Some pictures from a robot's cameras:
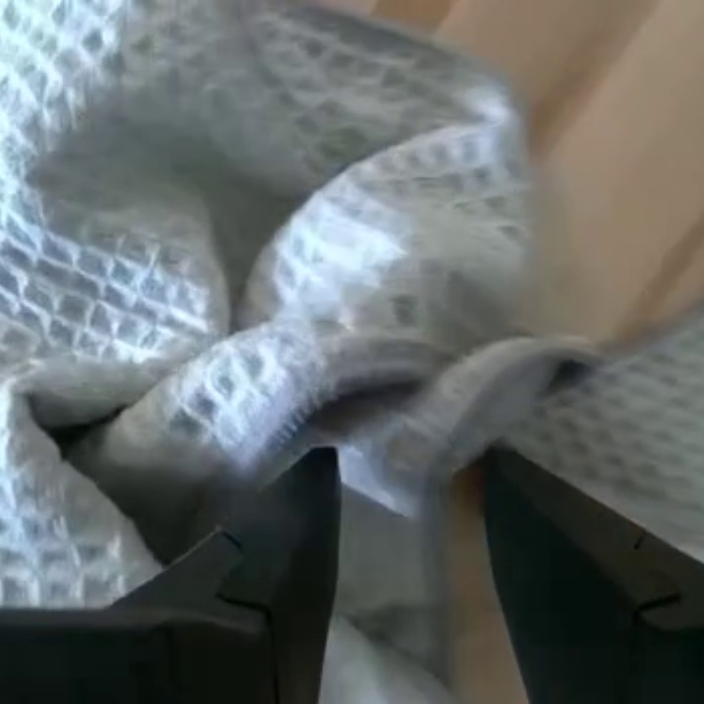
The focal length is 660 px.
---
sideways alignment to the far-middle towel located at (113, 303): left by 6 centimetres
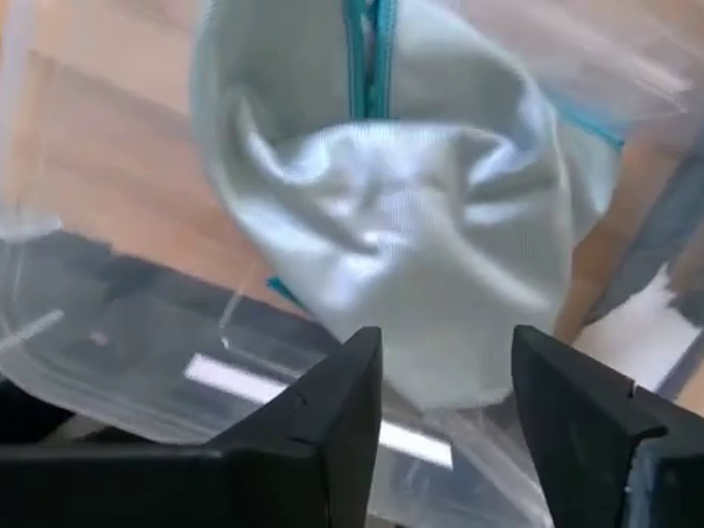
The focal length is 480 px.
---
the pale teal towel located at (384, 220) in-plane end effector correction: left by 2 centimetres, up by 1 centimetre
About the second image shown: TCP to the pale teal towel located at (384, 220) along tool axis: 9 centimetres
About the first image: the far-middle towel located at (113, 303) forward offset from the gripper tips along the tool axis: 4 centimetres
